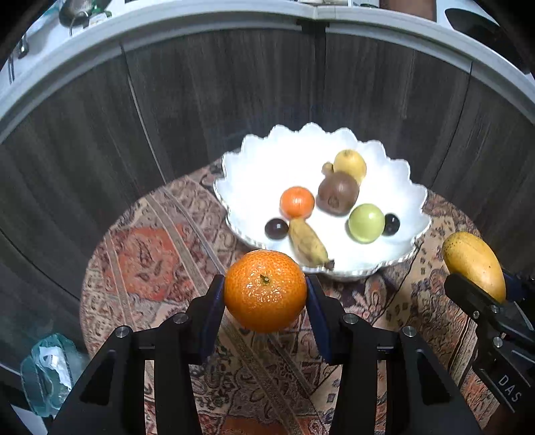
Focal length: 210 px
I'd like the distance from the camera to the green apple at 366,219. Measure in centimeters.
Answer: 22.1 centimeters
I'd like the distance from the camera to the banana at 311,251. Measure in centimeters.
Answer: 18.6 centimeters
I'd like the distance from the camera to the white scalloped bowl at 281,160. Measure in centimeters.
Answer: 32.6 centimeters
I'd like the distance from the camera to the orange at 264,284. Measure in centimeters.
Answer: 9.6 centimeters
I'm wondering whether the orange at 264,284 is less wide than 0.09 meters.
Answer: Yes
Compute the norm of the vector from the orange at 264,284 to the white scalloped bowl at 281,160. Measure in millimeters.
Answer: 269 millimeters
